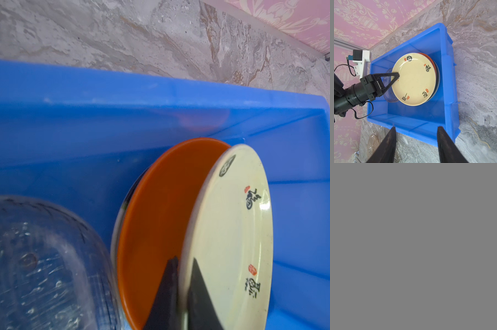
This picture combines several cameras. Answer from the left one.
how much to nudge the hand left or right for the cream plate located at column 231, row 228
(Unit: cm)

Something like 4.0 cm to the right.

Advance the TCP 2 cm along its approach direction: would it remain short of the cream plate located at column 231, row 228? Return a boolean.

True

